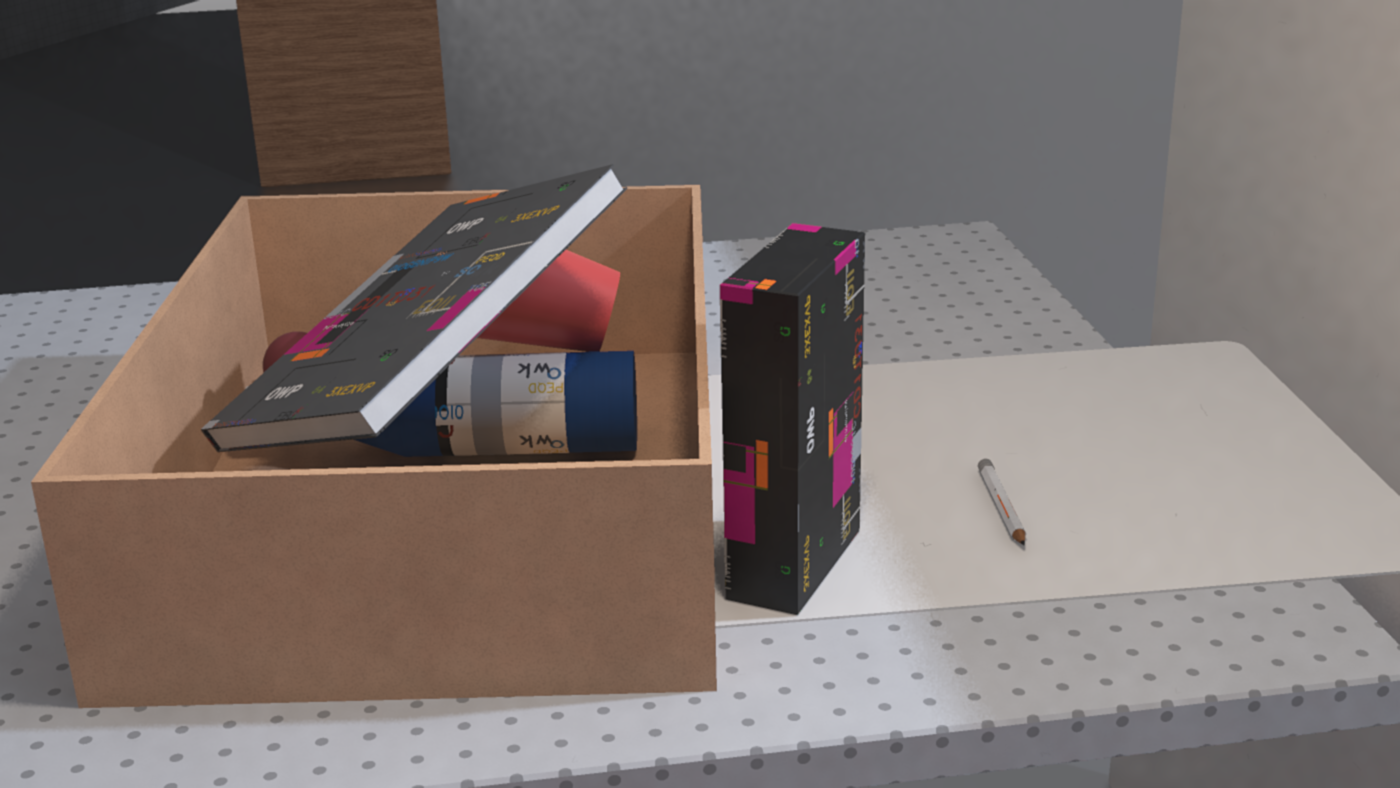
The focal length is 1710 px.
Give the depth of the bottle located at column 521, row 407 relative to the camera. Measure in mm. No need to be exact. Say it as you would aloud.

nine hundred eighty-nine millimetres

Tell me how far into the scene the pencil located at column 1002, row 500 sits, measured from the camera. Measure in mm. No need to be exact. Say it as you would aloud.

nine hundred forty-five millimetres

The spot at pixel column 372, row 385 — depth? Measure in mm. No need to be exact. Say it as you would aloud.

eight hundred fifteen millimetres

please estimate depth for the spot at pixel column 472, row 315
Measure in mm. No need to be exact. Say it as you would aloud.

eight hundred forty-nine millimetres

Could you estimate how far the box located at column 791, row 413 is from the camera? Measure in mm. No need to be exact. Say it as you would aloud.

eight hundred eleven millimetres

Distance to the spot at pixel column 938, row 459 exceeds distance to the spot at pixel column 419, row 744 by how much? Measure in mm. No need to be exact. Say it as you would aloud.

two hundred forty millimetres

